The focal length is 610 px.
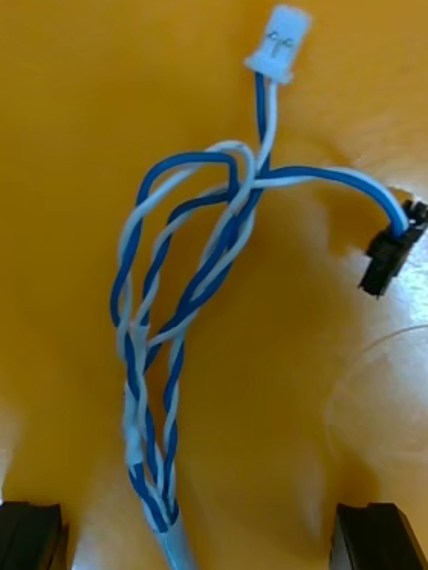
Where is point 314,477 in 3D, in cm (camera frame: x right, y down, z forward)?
(1.7, 3.3, 10.7)

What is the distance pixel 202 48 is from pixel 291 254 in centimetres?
3.3

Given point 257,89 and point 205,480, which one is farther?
point 205,480

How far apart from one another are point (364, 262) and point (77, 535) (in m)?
0.068

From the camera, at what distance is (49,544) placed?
3.70 inches

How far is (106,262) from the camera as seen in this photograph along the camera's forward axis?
0.294 feet

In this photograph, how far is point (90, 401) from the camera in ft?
0.323

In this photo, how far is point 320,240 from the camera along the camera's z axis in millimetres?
91

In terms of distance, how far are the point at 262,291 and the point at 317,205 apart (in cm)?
1.6

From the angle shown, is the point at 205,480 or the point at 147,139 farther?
the point at 205,480

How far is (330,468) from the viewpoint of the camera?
107 millimetres

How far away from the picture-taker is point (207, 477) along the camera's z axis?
0.347ft

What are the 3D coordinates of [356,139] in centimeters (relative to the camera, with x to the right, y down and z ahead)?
(2.0, -2.1, 8.5)

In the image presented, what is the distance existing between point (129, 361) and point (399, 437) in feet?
0.157

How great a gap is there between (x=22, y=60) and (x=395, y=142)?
0.053m

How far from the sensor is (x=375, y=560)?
91mm

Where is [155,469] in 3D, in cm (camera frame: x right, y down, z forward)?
(-1.0, 3.0, 10.2)

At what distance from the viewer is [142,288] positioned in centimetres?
9.1

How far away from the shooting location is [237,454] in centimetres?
10.4

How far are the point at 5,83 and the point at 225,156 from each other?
32 millimetres

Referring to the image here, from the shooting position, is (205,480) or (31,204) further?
(205,480)
